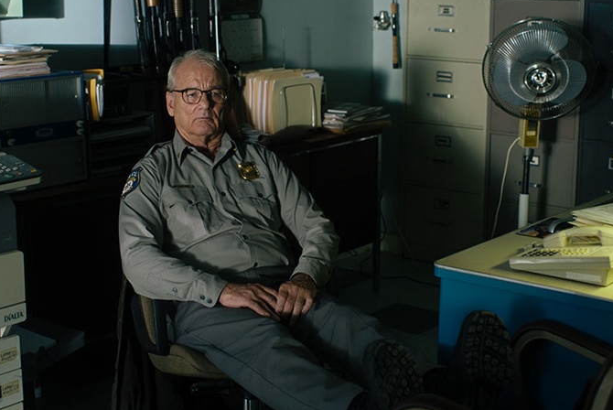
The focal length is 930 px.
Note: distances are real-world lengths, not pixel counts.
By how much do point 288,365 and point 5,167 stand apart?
99 centimetres

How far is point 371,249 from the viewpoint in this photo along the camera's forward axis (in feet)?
17.6

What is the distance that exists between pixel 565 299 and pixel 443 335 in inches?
14.4

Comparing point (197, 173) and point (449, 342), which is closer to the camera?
point (449, 342)

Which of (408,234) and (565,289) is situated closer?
(565,289)

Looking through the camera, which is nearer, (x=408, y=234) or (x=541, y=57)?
(x=541, y=57)

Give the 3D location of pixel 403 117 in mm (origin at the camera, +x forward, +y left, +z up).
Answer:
(5132, -536, 485)

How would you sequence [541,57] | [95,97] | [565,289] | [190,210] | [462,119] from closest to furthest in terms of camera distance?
1. [565,289]
2. [190,210]
3. [95,97]
4. [541,57]
5. [462,119]

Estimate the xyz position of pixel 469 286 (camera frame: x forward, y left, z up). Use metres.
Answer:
(2.43, -0.43, -0.21)

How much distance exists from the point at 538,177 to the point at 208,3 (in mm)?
1873

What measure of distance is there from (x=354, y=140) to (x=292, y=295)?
6.17 ft

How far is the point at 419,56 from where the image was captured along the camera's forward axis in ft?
16.3

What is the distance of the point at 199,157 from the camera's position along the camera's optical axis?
9.68ft

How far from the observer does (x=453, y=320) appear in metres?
2.45

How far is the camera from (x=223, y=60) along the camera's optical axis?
13.5ft

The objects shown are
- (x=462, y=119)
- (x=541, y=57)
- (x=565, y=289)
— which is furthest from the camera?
(x=462, y=119)

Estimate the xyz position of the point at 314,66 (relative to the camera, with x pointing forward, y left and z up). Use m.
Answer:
(4.98, -0.04, 0.75)

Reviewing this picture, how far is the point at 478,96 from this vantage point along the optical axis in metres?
4.82

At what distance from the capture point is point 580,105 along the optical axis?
14.7 ft

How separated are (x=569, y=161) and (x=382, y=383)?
9.02ft

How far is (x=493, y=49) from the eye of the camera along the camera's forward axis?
4.15 m

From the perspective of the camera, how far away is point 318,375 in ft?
7.72

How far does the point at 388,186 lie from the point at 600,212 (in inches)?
107
